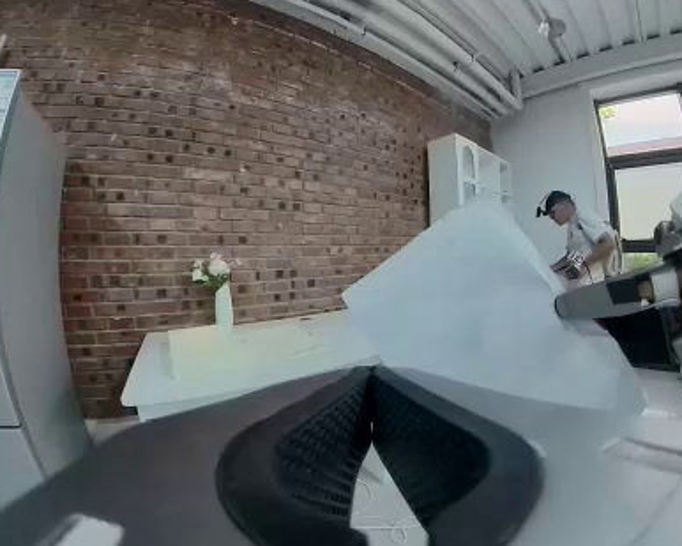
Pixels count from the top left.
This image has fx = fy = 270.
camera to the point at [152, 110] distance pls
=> Approximately 96.5 cm.
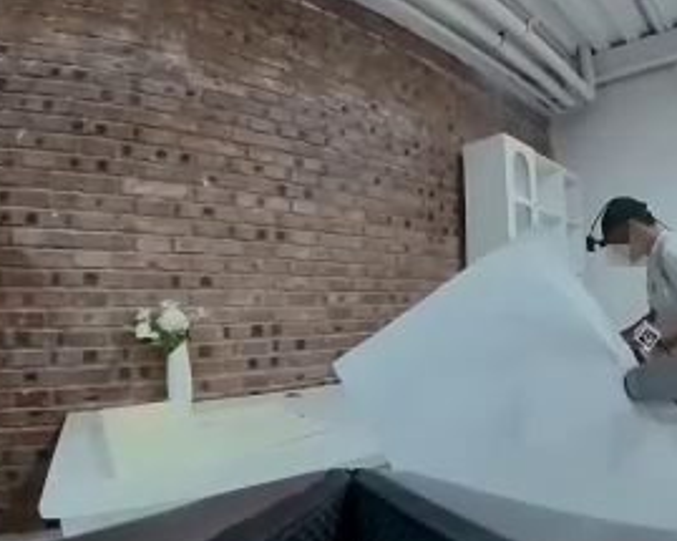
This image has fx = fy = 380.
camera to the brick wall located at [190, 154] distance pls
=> Approximately 124.5 cm.
